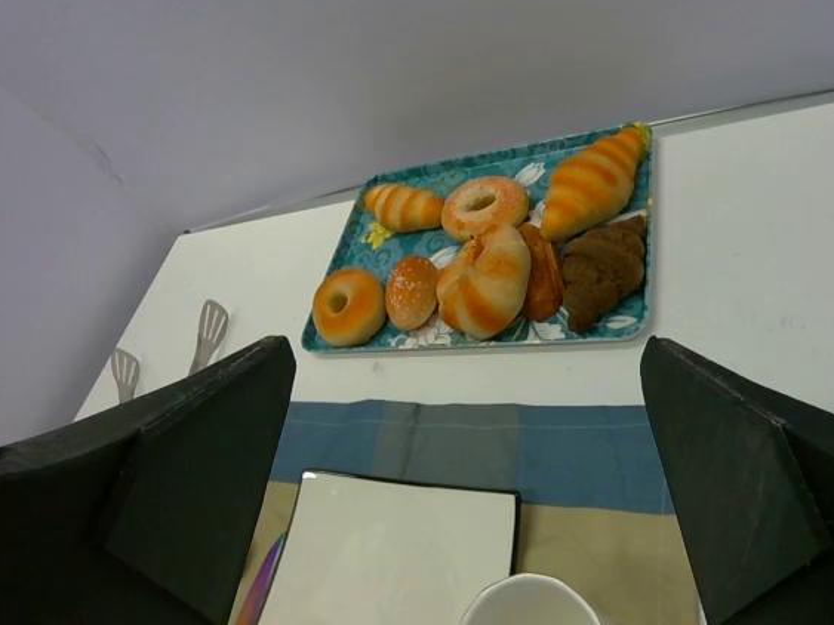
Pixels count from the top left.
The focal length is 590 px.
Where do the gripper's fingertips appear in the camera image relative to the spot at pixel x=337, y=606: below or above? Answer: Above.
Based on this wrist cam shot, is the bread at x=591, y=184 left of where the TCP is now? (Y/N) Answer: N.
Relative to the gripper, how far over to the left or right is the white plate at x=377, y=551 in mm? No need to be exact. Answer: 68 millimetres left.
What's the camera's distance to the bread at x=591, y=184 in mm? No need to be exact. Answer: 543 millimetres.
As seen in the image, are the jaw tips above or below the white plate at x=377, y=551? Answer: Above.
